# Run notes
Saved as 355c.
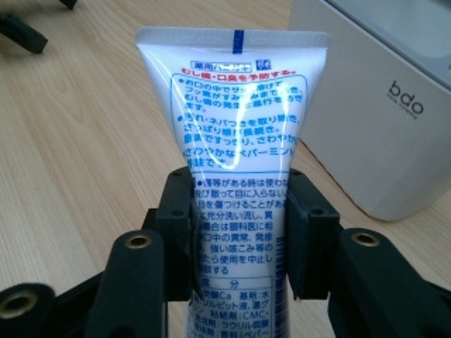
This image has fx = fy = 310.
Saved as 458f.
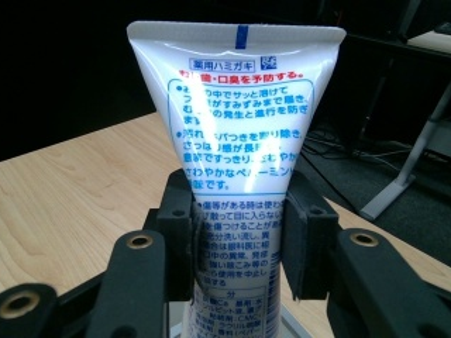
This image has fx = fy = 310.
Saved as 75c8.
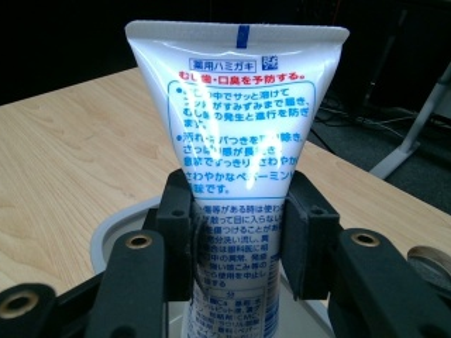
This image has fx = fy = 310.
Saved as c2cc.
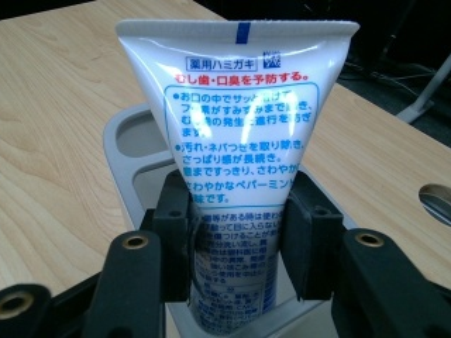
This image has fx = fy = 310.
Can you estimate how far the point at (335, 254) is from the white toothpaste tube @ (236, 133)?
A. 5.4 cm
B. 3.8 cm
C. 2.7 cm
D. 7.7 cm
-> B
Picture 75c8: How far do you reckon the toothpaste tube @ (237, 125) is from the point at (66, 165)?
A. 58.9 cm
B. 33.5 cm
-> B
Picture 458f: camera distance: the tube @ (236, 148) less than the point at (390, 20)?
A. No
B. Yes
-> B
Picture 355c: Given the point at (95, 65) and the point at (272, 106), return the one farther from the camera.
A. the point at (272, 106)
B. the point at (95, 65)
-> B
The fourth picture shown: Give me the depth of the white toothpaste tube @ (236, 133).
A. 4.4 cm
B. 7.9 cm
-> B
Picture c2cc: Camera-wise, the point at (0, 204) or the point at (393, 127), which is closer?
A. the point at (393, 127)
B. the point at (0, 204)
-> B
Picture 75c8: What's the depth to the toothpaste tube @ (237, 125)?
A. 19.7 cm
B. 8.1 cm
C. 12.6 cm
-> B
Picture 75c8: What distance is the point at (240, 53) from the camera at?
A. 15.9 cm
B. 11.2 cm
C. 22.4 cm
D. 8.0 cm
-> D
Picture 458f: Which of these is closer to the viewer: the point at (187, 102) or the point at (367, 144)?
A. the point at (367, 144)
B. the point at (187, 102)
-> B
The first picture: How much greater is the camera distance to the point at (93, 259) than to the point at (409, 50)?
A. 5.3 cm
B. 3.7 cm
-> A
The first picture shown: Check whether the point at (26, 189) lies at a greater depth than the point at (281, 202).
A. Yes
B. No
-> A
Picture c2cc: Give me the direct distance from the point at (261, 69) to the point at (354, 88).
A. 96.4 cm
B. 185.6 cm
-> B
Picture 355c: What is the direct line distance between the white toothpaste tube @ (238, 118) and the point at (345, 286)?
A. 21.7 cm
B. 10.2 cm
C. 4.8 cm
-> C
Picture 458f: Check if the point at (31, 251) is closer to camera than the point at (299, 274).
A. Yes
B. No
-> B
